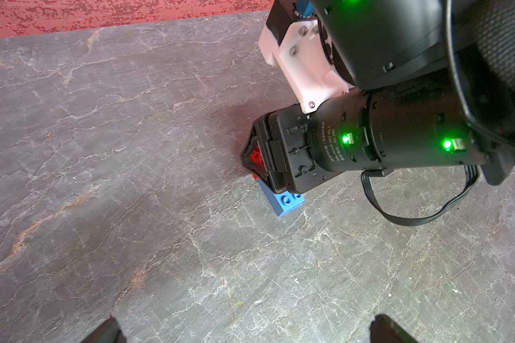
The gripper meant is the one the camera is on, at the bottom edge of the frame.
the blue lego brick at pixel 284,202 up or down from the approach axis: down
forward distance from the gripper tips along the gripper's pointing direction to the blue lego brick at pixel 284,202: 18.3 centimetres
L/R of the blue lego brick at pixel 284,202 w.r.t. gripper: right
